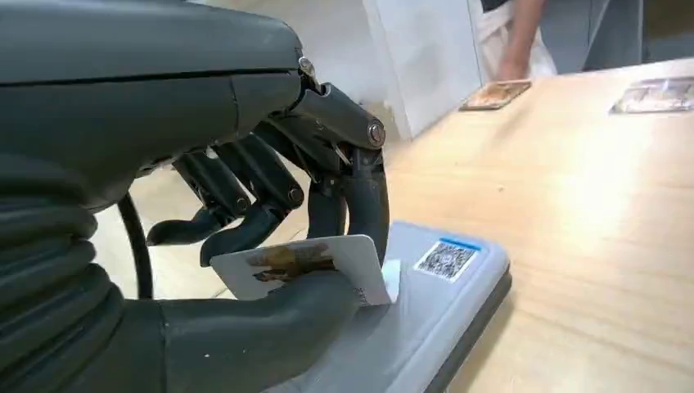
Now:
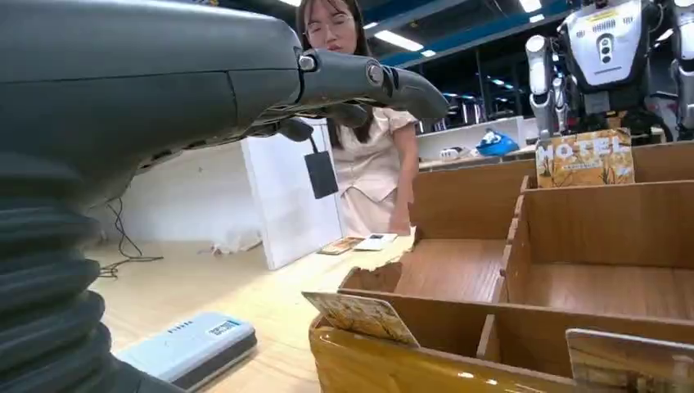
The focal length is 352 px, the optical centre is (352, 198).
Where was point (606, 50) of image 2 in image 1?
out of view
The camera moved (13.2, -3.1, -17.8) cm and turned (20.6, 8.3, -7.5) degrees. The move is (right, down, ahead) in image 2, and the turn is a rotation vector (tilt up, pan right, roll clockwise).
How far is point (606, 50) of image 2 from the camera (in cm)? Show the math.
Match in image 1: out of view, so can't triangulate
Depth ≈ 155.3 cm
